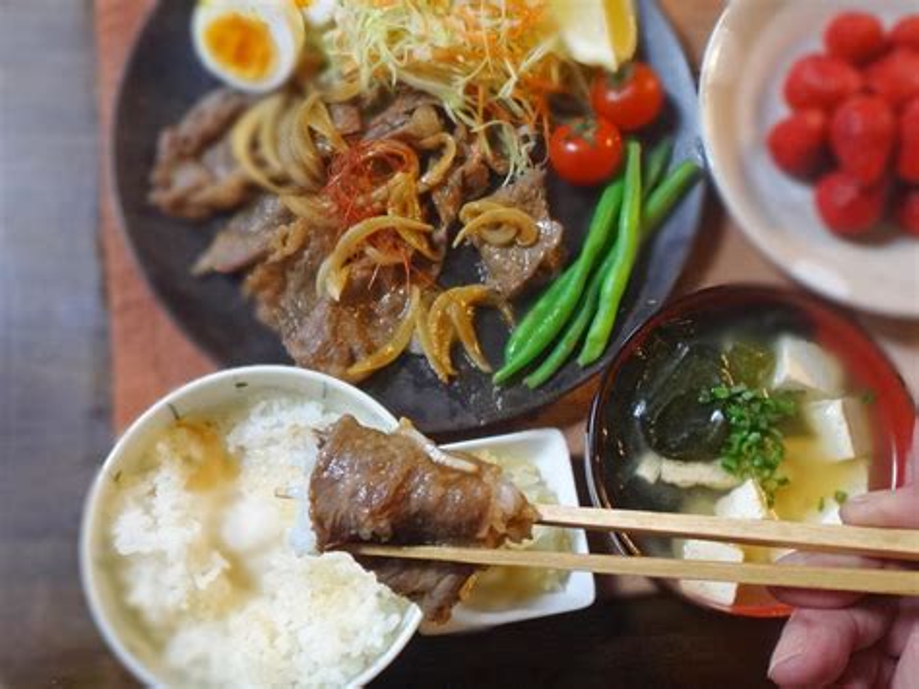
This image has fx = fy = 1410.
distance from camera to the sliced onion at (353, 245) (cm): 55.2
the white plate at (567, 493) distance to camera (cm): 54.2
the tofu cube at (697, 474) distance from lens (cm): 56.0
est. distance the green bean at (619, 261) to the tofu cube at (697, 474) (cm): 9.1
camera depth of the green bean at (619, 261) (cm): 56.7
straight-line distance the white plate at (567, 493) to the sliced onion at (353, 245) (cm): 12.7
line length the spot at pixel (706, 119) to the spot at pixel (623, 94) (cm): 3.6
